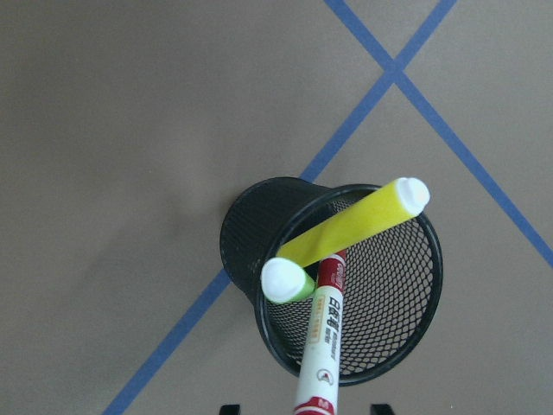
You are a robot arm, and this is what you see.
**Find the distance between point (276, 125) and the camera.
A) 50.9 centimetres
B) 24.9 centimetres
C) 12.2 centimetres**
B

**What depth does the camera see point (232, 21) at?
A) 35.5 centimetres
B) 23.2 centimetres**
B

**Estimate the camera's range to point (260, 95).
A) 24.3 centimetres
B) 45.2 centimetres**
A

